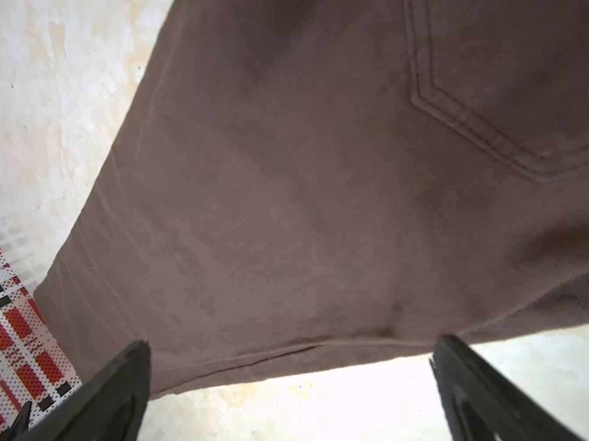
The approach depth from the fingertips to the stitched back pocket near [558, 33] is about 2.6in.
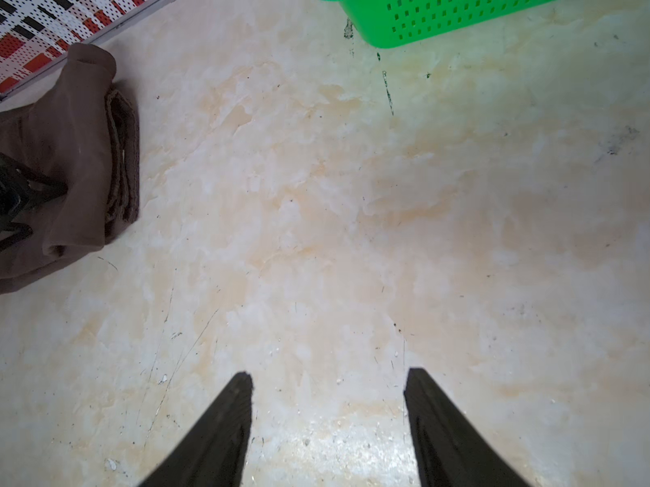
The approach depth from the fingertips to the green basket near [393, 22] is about 7.7in.
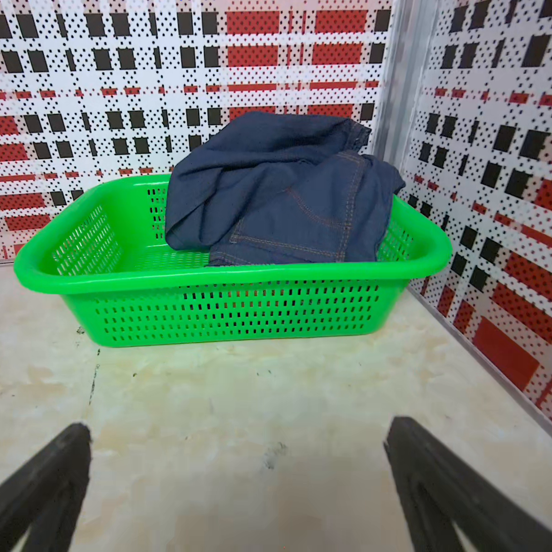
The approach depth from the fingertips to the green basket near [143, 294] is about 6.2in.
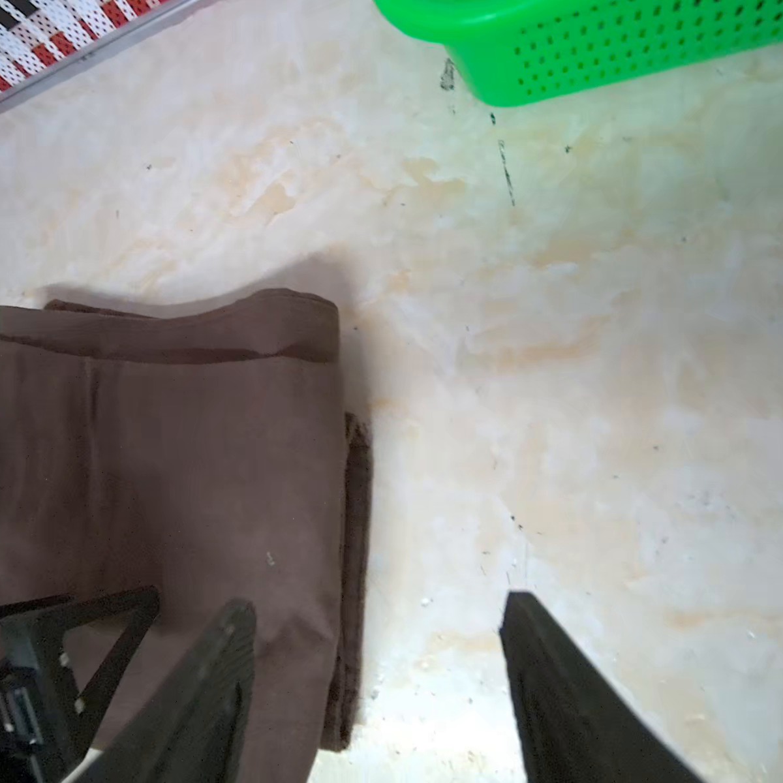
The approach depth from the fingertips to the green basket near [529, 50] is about 7.8in.
